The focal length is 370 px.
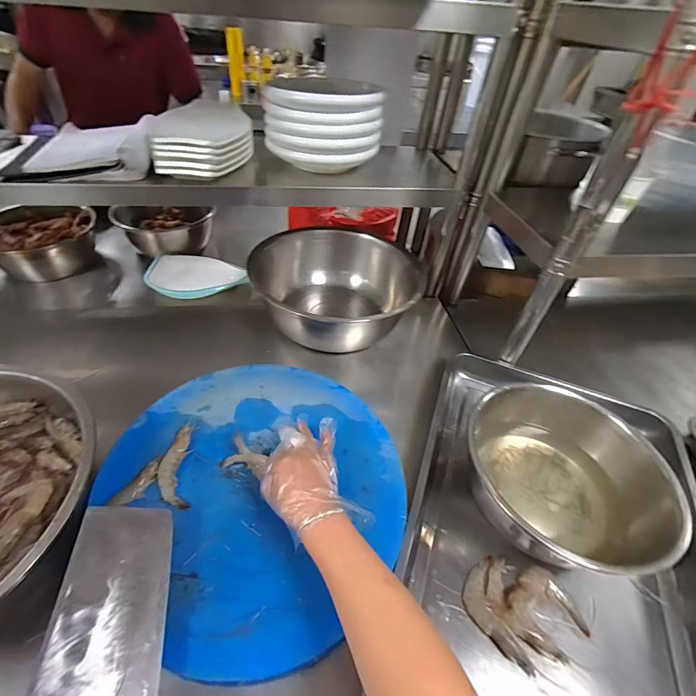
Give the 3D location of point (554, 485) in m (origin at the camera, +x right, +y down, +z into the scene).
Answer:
(0.325, 0.217, 0.620)

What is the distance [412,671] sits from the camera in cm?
28.3

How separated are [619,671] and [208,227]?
1.191m

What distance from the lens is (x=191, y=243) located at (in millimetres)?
1019

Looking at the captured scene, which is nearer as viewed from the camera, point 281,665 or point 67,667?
point 67,667

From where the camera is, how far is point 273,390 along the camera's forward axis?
63.5 cm

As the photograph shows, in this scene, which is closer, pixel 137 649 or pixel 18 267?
pixel 137 649

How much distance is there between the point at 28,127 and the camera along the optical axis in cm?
104.5

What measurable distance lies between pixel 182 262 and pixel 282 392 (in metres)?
0.571

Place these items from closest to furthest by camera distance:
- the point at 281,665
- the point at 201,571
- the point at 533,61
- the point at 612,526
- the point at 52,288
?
the point at 281,665
the point at 201,571
the point at 612,526
the point at 533,61
the point at 52,288

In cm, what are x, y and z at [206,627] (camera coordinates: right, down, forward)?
(-15.5, 30.1, 39.9)

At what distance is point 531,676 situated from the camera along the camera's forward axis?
45.2 centimetres

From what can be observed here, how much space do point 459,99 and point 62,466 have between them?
111.4 cm

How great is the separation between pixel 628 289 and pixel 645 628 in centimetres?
100.7

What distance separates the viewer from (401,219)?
1147 mm

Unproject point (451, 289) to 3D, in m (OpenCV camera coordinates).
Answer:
(0.261, -0.153, 0.967)

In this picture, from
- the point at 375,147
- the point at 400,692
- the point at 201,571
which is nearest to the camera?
the point at 400,692

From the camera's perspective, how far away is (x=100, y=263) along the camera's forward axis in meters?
0.969

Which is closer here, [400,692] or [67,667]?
[400,692]

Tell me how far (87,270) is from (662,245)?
5.457 feet

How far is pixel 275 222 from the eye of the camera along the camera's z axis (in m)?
1.312

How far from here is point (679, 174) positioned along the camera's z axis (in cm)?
107.8

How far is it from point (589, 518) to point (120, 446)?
69.5cm
